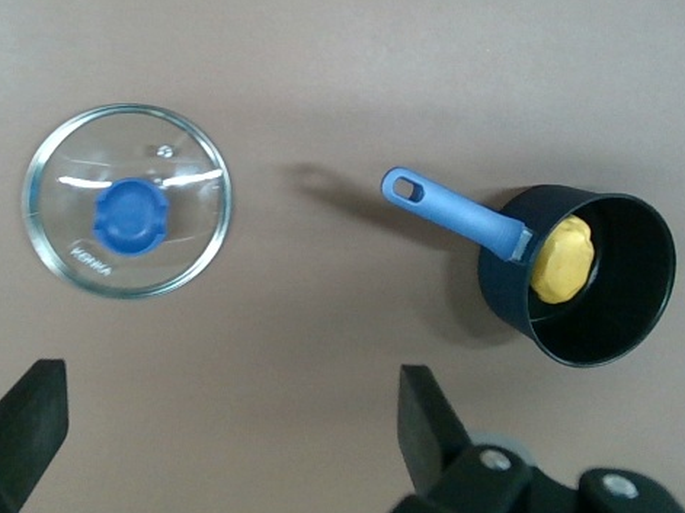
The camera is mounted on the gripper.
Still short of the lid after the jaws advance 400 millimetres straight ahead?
no
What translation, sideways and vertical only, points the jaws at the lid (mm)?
left 101 millimetres, then up 31 millimetres
